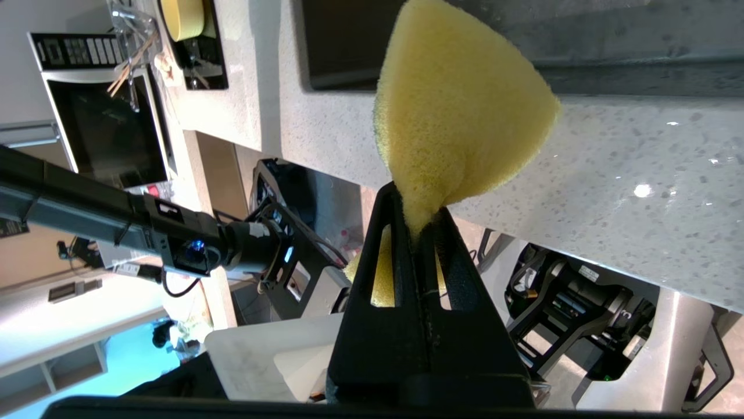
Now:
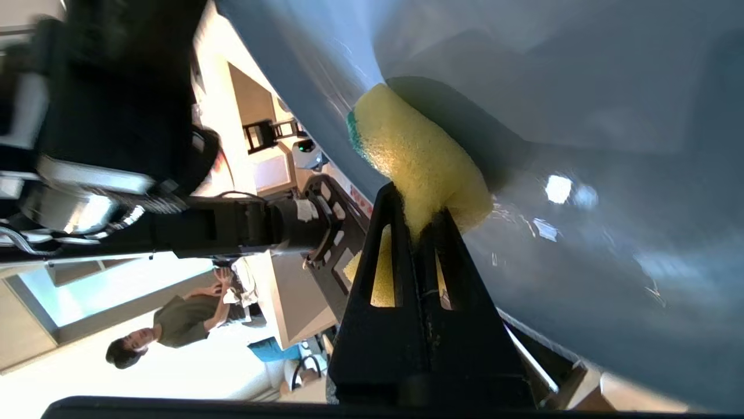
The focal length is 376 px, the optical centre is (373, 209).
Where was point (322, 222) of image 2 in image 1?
[273, 239]
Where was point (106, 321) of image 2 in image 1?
out of view
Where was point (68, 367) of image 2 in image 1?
out of view
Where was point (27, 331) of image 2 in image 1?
out of view
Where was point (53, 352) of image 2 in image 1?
out of view
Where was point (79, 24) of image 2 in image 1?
out of view
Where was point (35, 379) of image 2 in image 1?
out of view
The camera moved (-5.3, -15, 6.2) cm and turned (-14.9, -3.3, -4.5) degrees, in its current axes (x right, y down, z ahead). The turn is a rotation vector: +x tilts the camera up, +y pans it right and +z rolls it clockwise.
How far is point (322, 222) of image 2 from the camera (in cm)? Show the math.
Match in image 1: (273, 239)
Lens distortion: small
Without the rotation = (273, 239) rotated by (14.9, 3.3, 4.5) degrees = (296, 134)
Shift in y = 134 - 222 = -88 px
Pixels from centre = 134 - 209 = -75 px
Depth = (focal length × move down - pixels from centre × move ahead) / shift = (376 × (-15) - (-75) × 6.2) / (-88) = (-5640 - (-465)) / (-88) = -5175 / (-88) = 58.8 cm
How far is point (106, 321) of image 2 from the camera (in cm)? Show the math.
Match in image 1: out of view, so can't triangulate
Depth ≈ 335.0 cm
